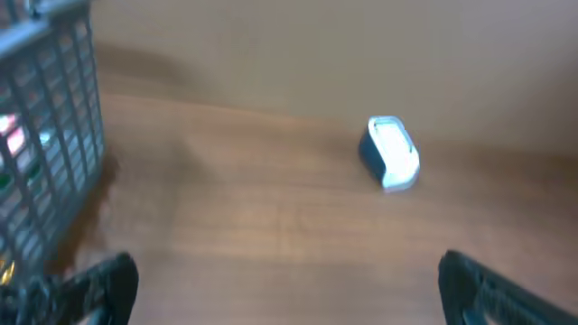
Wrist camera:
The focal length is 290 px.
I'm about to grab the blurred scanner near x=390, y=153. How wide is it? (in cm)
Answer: 10.6 centimeters.
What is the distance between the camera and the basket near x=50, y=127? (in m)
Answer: 0.302 meters.
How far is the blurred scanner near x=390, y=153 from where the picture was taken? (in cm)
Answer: 56.9 centimeters.
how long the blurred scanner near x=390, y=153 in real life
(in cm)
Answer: 17.0 centimeters.
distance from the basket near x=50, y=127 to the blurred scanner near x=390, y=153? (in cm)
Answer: 51.9 centimeters.
